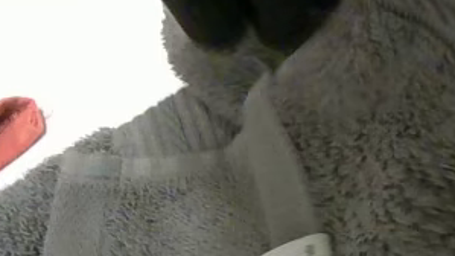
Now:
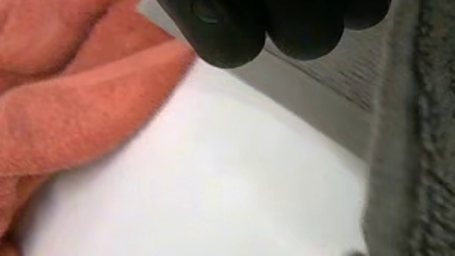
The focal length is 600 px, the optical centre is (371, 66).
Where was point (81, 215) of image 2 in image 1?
out of view
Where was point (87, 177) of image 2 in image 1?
out of view
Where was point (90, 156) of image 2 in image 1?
out of view
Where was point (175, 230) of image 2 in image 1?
out of view
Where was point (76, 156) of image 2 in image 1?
out of view
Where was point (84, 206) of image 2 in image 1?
out of view
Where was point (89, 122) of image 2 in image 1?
out of view
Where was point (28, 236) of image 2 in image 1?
out of view
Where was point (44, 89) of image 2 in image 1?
out of view
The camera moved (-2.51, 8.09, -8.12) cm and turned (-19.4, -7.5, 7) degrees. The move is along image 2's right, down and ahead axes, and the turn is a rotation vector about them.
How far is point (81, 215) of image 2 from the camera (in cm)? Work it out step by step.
Match in image 1: out of view, so can't triangulate
Depth ≈ 31.4 cm
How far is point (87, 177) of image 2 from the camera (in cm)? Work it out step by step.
Match in image 1: out of view, so can't triangulate
Depth ≈ 32.4 cm
